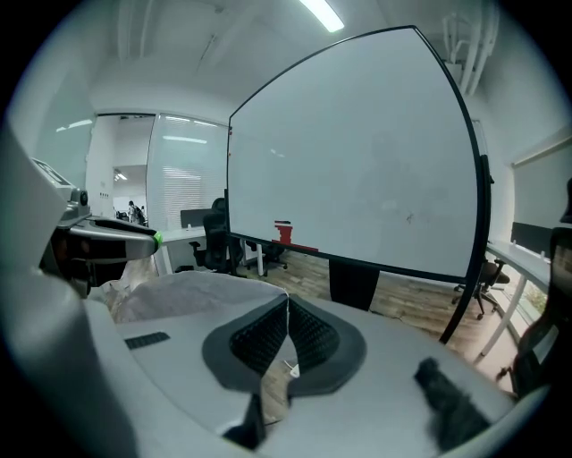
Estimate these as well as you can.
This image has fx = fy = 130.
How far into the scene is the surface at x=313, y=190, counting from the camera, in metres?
0.457 m
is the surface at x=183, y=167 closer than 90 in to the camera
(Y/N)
Y
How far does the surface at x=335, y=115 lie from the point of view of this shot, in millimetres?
359 mm
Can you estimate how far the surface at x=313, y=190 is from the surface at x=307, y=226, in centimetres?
13.0 cm
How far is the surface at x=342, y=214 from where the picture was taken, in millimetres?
399 mm
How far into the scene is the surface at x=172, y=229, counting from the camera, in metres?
1.477 m
